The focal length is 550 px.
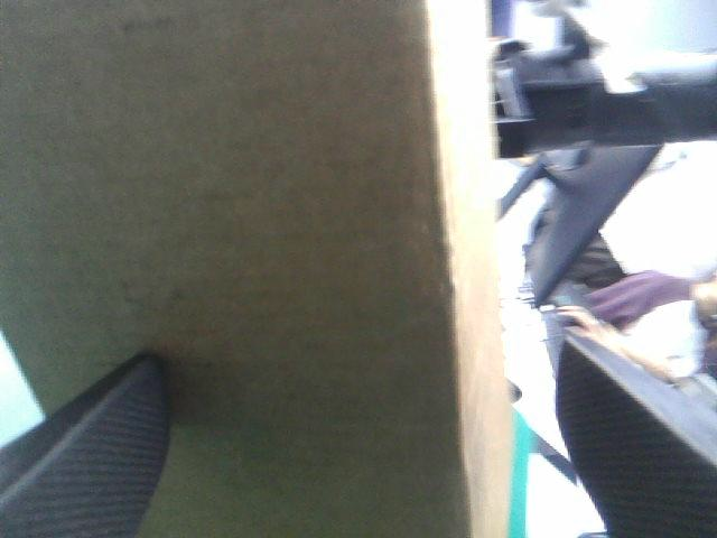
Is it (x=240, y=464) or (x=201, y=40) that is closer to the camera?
(x=201, y=40)

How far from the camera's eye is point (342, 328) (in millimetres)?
106

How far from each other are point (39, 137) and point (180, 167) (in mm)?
28

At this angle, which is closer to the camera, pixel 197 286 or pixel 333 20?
pixel 333 20

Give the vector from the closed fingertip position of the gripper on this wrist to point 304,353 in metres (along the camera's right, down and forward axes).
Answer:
(-0.011, -0.009, -0.010)

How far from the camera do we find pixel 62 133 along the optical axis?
0.103 m

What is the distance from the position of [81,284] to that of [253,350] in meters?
0.038

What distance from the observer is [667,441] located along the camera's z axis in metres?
0.082

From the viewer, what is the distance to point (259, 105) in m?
0.092

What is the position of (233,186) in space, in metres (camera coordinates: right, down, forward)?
(-0.022, -0.010, 0.099)

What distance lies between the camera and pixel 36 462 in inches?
3.07

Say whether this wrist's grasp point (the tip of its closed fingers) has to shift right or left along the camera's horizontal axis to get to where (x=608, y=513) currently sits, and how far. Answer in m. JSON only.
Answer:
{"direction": "right", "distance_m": 0.044}

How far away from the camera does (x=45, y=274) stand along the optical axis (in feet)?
0.382

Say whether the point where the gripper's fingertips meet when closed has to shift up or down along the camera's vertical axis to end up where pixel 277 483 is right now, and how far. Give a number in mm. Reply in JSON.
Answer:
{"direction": "down", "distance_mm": 23}

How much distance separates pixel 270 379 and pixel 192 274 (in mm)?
27

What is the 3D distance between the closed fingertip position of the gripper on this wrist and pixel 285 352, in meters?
0.020

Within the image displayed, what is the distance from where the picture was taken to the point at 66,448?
0.083 meters

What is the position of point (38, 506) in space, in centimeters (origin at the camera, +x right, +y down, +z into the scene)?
(-4.2, 3.5, 7.5)

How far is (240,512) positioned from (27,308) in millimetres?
67

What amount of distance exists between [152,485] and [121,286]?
4.0 cm

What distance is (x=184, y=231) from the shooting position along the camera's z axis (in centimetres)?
10.5

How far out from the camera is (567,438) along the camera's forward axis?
115 millimetres

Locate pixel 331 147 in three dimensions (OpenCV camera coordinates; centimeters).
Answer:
(-0.4, -1.6, 9.2)
